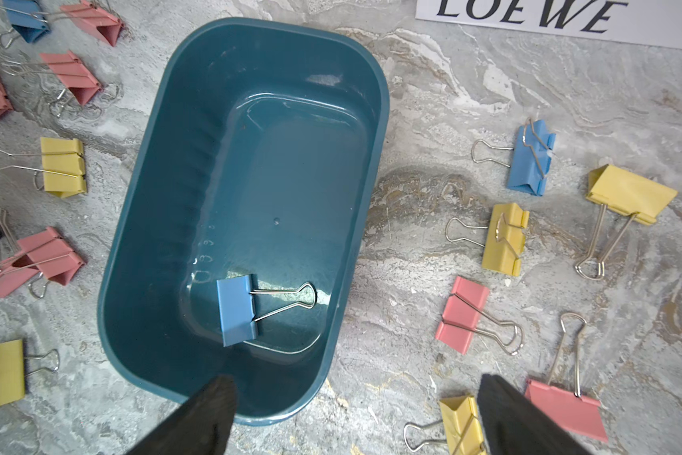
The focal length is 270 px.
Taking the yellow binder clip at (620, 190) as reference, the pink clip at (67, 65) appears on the left side in the photo.
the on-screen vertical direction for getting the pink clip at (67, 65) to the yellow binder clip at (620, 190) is down
